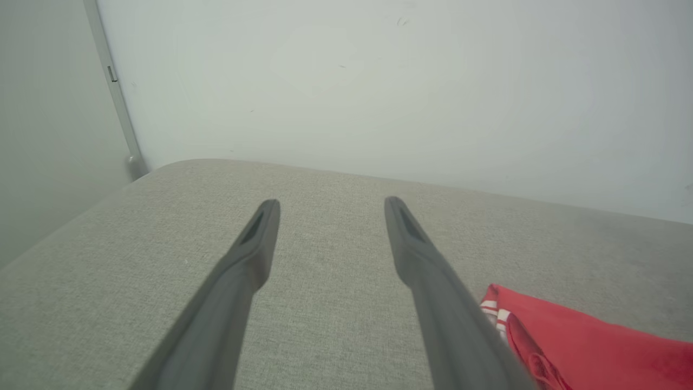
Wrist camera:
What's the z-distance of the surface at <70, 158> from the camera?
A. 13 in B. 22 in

B. 22 in

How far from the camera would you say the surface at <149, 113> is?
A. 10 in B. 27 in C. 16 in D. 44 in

B. 27 in

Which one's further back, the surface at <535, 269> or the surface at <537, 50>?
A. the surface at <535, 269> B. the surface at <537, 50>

B. the surface at <537, 50>

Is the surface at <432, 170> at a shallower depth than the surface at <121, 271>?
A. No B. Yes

A. No

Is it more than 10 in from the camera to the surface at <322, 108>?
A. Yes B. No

A. Yes

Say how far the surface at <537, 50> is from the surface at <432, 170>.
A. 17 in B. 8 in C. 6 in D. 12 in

D. 12 in

